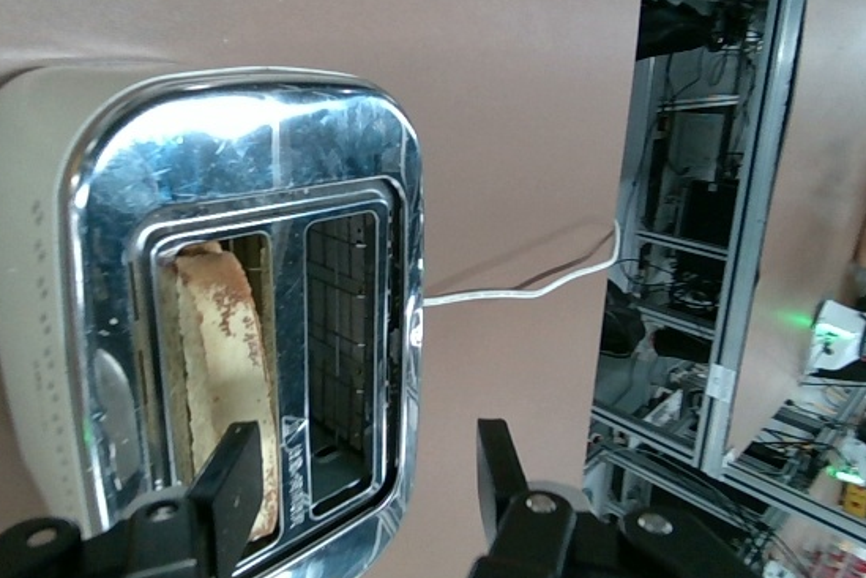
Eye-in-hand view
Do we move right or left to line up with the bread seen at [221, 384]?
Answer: left
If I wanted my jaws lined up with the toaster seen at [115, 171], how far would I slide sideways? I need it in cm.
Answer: 7.8 cm to the left
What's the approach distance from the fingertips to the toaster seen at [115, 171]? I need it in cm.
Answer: 2.9 cm
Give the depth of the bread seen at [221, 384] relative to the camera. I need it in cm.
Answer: 20.8 cm
